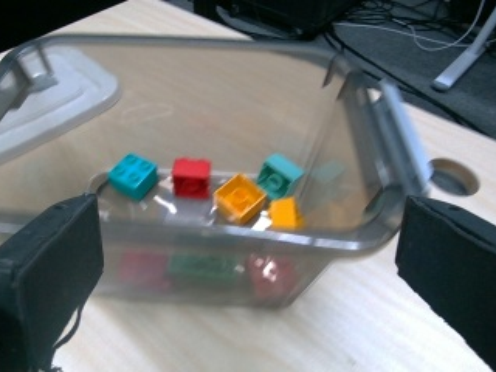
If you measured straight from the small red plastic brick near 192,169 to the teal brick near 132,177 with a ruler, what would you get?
0.05 m.
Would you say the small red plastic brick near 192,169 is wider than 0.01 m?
Yes.
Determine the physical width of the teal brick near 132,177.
0.04 m.
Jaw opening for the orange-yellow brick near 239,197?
0.04 m.
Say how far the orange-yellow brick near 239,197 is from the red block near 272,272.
0.11 m.
